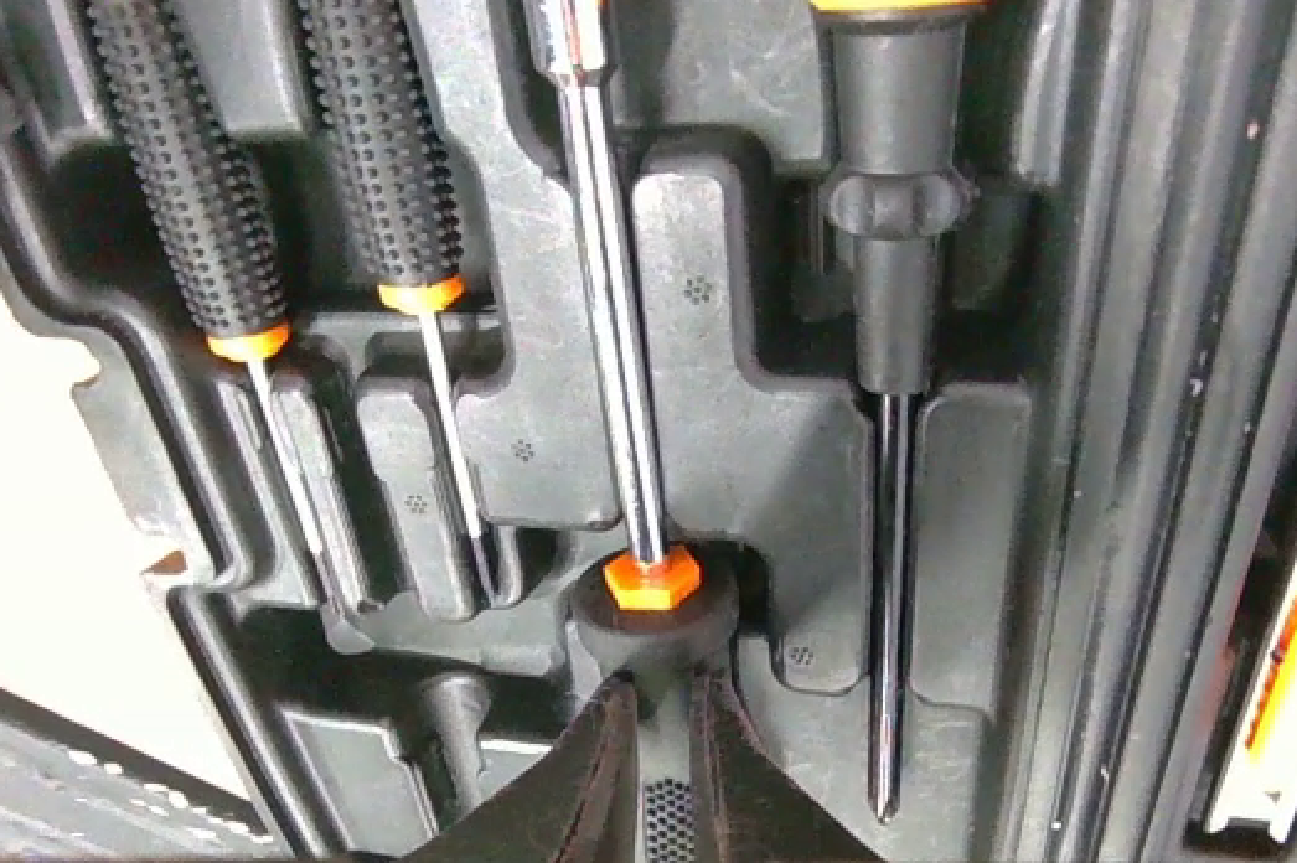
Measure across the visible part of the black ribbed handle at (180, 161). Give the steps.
True span ≈ 1.1 cm
Opposite edges: (140, 177), (231, 143)
Span in the image = √((231 - 140)² + (177 - 143)²) = 97 px
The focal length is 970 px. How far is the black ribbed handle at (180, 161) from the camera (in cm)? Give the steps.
Depth = focal length · true span / span in the image = 970 · 1.1 / 97 = 11.0 cm
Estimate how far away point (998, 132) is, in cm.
9.6
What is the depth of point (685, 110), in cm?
10.2
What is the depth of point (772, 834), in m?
0.086
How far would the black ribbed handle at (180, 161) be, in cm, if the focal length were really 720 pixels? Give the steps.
Depth = focal length · true span / span in the image = 720 · 1.1 / 97 = 8.2 cm
